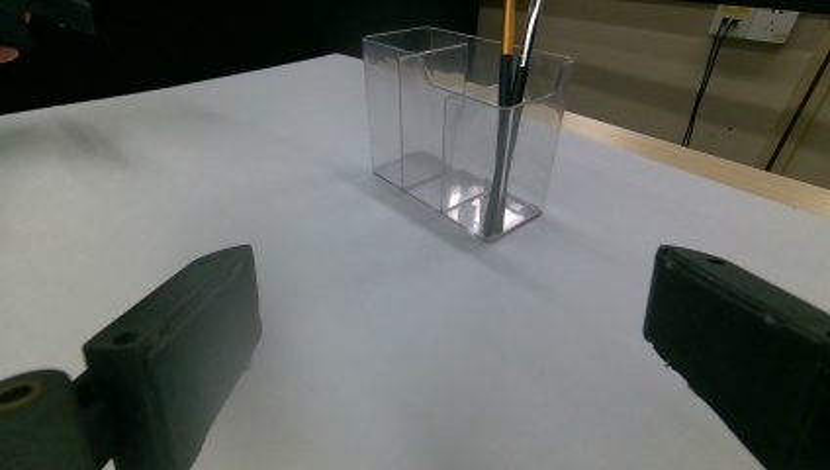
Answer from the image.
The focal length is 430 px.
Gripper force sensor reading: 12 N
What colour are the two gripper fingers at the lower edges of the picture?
The gripper fingers are a dark, nearly black colour.
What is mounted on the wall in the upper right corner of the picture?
Electrical wall sockets
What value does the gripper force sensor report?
12 N
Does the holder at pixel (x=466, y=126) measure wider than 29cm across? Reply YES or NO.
NO
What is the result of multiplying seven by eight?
Fifty-six
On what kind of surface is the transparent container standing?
A white tabletop
